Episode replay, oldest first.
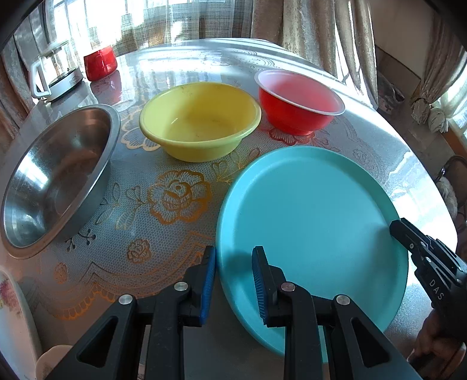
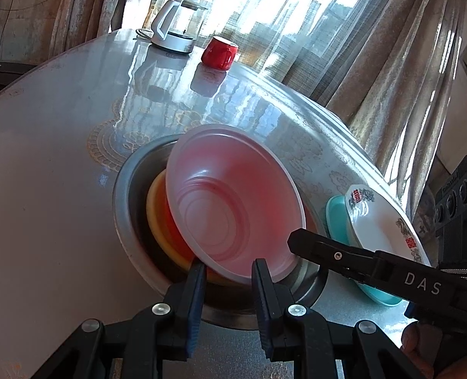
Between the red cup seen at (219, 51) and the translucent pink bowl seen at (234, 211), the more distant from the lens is the red cup.
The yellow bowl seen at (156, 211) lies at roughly 0.133 meters from the camera.
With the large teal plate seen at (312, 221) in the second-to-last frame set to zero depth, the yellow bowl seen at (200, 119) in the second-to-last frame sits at 0.056 meters.
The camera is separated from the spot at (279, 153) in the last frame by 0.395 meters.
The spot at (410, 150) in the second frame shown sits 1.089 meters from the camera.
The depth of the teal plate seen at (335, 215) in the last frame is 0.314 meters.
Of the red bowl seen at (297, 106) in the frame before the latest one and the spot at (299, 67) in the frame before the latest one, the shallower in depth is the red bowl seen at (297, 106) in the frame before the latest one.
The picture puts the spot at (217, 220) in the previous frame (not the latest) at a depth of 0.132 meters.
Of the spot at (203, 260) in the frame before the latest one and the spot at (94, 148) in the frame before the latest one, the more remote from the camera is the spot at (94, 148) in the frame before the latest one.
